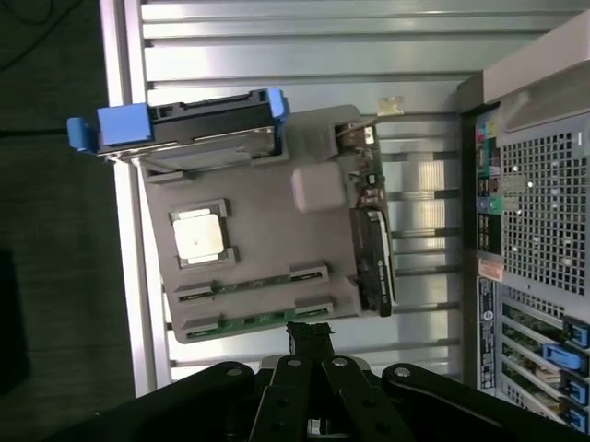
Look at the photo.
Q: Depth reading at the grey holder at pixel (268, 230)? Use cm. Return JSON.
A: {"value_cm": 35.6}
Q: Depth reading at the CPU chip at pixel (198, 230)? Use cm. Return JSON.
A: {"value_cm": 33.9}
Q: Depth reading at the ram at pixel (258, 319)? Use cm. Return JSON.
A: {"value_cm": 35.4}
